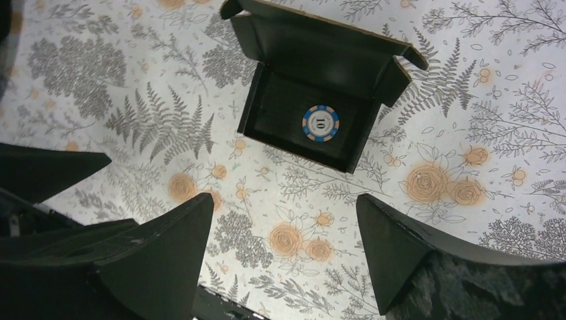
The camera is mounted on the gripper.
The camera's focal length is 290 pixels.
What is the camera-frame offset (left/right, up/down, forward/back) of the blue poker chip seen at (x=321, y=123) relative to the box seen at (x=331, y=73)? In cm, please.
0.3 to the left; 3.9 down; 4.9 forward
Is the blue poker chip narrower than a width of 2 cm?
No.
